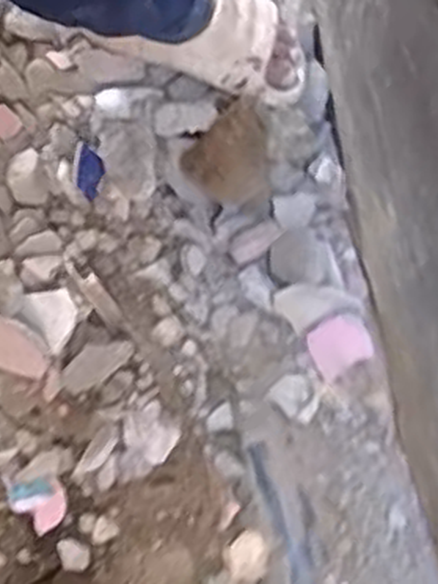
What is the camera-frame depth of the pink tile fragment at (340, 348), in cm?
118.3
